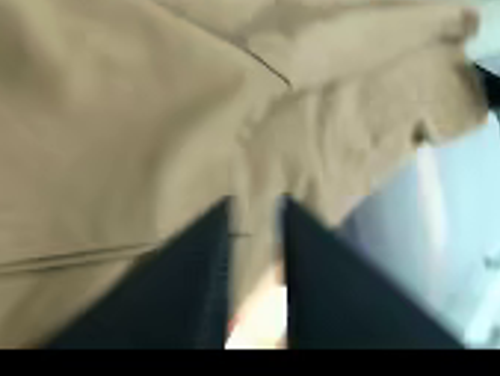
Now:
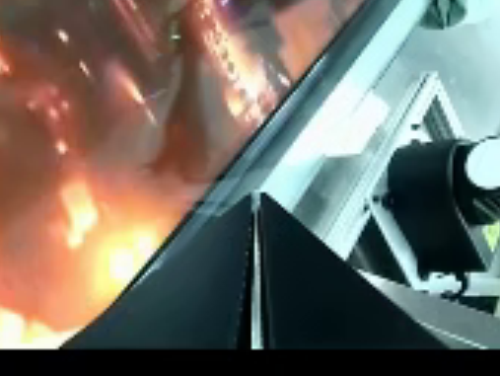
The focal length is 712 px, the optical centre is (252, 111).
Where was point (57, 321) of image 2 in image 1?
out of view
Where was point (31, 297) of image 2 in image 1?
out of view
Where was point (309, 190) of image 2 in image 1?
out of view
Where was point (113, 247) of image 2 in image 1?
out of view
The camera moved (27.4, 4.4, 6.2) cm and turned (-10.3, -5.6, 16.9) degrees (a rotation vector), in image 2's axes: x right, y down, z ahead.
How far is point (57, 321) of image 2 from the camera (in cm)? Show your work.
In image 1: out of view, so can't triangulate
Depth by eye ~ 44.1 cm
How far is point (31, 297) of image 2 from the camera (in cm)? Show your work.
In image 1: out of view, so can't triangulate
Depth by eye ~ 42.9 cm
